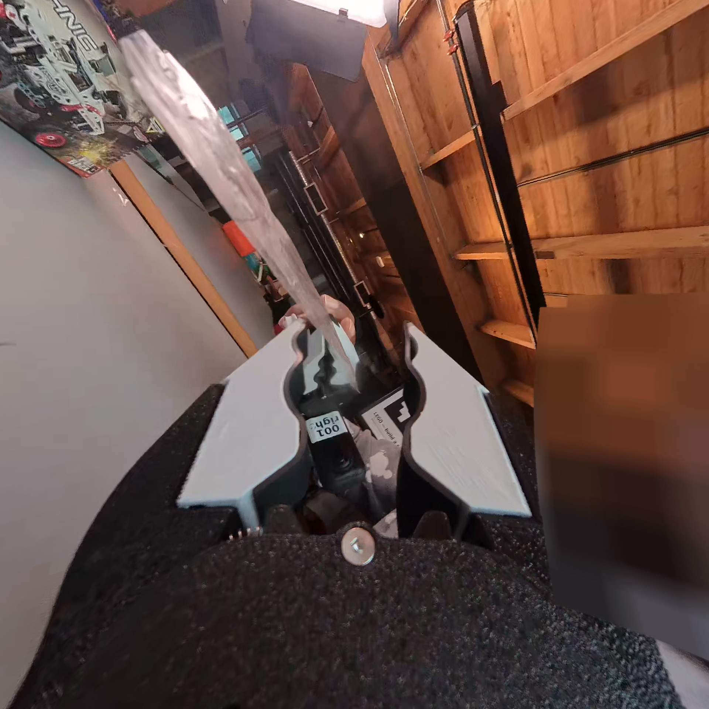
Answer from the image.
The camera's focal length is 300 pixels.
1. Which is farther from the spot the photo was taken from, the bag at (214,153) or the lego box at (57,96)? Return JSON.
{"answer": "lego box"}
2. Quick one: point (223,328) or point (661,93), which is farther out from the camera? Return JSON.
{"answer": "point (661,93)"}
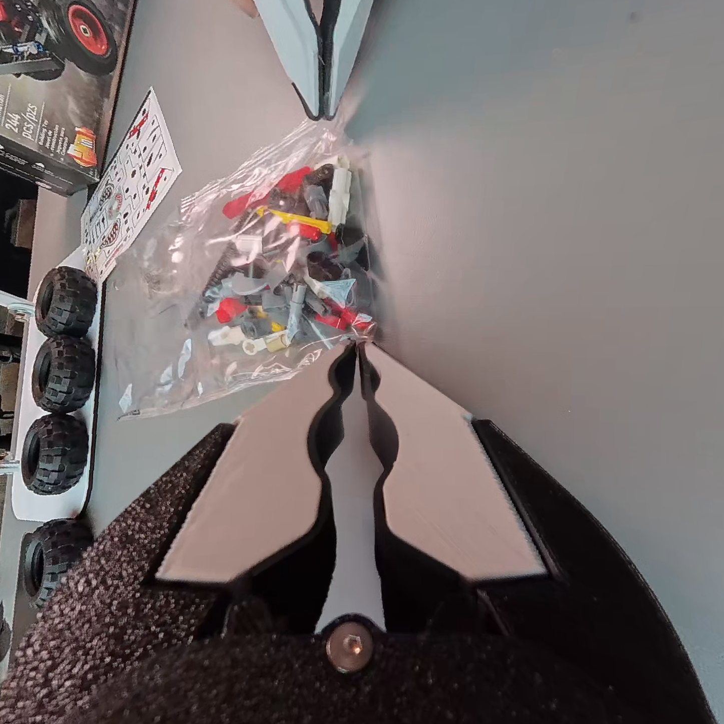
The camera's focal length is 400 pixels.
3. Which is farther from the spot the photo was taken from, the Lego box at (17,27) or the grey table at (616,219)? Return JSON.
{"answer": "Lego box"}
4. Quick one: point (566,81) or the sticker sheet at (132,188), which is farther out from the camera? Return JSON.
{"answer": "sticker sheet at (132,188)"}
